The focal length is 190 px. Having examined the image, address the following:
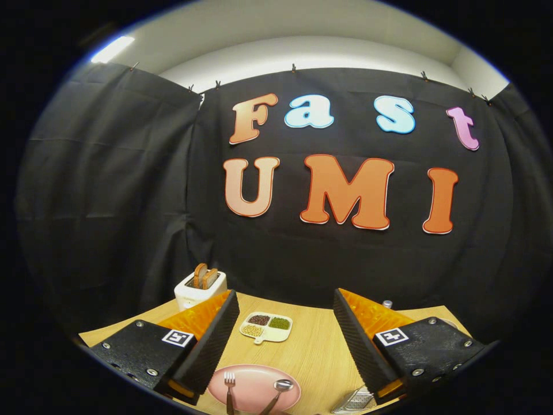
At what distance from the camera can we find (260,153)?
84.4cm

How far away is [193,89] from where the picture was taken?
112.7 cm

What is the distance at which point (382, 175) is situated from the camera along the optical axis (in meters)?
0.621

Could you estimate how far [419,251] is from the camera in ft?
1.833

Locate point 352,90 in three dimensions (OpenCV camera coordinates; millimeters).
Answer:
(341, -637, 671)

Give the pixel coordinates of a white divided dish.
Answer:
(266, 327)

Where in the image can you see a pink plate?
(254,381)

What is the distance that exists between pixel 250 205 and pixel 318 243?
362 mm

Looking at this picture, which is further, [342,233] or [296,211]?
[296,211]

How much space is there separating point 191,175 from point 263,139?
0.488m

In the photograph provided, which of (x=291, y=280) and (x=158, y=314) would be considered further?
(x=291, y=280)

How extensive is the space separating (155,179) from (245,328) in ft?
2.905

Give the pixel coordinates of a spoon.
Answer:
(280, 387)

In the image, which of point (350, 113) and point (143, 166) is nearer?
point (350, 113)

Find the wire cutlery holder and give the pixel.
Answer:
[353,400]

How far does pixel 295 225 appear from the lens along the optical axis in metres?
0.772

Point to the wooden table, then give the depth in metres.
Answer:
(311,346), 0.392 metres

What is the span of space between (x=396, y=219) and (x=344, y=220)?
0.672ft

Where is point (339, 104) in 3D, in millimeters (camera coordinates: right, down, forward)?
(271, -540, 697)

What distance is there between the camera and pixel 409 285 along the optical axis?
0.566m

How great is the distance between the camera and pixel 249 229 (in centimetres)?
86.8

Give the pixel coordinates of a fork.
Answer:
(230, 383)

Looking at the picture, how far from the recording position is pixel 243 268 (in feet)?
2.935
